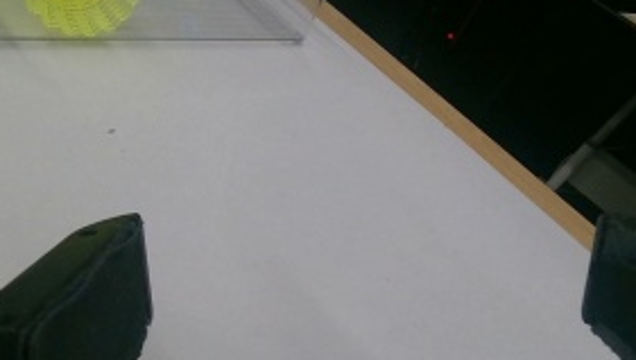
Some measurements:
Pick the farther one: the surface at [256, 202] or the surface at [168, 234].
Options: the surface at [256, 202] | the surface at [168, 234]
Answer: the surface at [256, 202]
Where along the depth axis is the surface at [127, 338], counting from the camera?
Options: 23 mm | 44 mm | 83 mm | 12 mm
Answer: 83 mm
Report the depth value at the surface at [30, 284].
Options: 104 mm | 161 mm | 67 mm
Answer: 67 mm
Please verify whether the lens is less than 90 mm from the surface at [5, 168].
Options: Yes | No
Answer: No
